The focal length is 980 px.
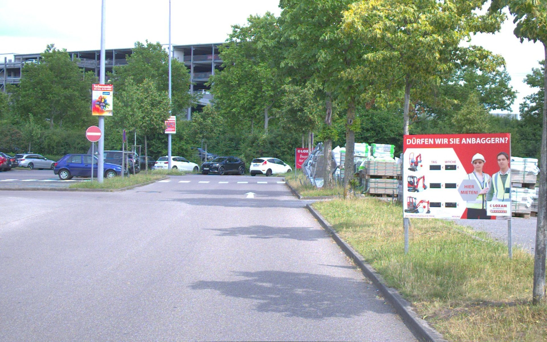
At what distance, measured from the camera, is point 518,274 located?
10553mm

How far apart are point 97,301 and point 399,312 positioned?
9.97ft

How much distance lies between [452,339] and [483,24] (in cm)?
919

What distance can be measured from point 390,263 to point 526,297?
281 centimetres

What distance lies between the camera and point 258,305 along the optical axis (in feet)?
32.2

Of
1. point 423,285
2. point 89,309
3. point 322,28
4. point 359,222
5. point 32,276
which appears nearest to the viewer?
point 89,309

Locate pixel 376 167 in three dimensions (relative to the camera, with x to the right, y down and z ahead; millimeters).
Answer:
(3470, -4, 32227)

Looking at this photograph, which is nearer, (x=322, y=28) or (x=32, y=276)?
(x=32, y=276)

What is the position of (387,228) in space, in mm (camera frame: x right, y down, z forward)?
(2072, 1084, 17549)

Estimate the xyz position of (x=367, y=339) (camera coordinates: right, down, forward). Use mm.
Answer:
(802, 1419, 8137)

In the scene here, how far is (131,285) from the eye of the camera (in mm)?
11253

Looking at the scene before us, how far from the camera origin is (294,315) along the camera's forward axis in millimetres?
9329

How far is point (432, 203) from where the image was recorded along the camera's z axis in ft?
38.6

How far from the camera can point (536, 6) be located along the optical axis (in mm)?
7014

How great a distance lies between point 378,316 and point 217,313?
153cm

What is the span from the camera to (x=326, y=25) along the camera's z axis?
25.6 meters

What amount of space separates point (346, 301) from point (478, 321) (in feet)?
7.77

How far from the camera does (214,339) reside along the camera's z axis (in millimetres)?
8041

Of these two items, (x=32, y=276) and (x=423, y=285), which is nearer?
(x=423, y=285)

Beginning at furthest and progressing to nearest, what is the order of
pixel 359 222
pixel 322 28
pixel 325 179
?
pixel 325 179 > pixel 322 28 > pixel 359 222

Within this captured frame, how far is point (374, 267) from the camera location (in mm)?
12355

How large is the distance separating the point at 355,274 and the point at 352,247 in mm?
2795
